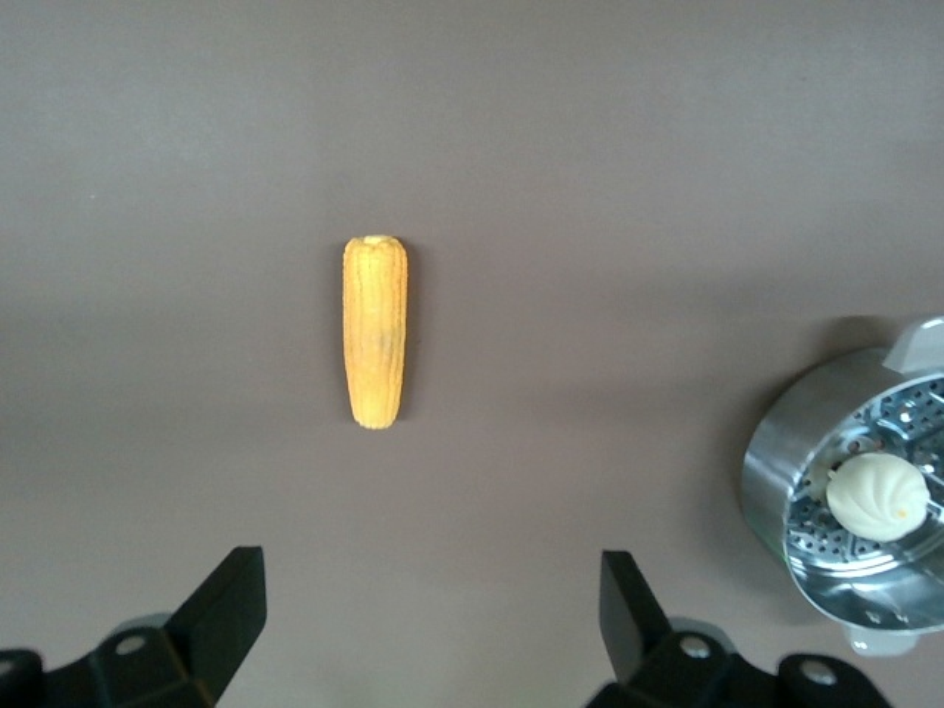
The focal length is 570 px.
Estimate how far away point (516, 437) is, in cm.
51.5
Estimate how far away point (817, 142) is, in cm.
44.8
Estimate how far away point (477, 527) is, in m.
0.541
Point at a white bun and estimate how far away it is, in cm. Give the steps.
Pixel: (878, 493)
Edge pixels: (860, 534), (898, 457)
Apparent size = √((898 - 860)² + (534 - 457)²) = 86 px
Physical size ≈ 7.6 cm
Distance from the camera = focal length · physical size / apparent size = 570 · 7.6 / 86 = 50.4 cm
